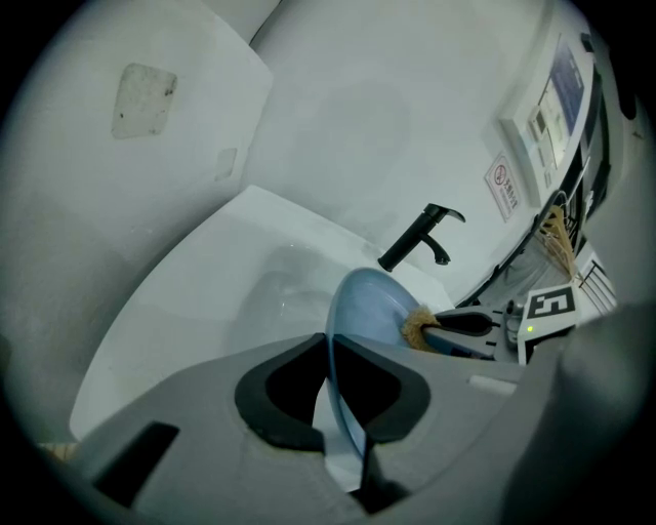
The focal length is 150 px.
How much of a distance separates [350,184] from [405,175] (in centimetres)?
13.8

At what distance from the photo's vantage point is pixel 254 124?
0.227 m

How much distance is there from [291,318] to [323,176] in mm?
300

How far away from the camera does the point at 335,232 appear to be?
0.337 metres

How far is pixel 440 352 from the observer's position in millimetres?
157

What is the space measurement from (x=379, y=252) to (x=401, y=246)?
0.076m

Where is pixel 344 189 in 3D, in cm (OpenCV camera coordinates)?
(3.8, -16.6, 34.2)

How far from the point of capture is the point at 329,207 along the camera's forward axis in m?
0.367

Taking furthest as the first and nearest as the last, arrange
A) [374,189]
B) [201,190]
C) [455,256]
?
[455,256], [374,189], [201,190]

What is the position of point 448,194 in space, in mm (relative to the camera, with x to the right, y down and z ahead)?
(332, -182, 346)

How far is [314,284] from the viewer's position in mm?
290

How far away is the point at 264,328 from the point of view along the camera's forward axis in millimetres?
210

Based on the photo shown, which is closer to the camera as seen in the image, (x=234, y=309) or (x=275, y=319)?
(x=234, y=309)

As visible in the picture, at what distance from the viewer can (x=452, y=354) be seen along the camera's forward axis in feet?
0.451

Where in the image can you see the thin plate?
(374, 308)

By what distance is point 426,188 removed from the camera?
34.0 centimetres

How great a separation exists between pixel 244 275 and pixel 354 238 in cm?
26.4
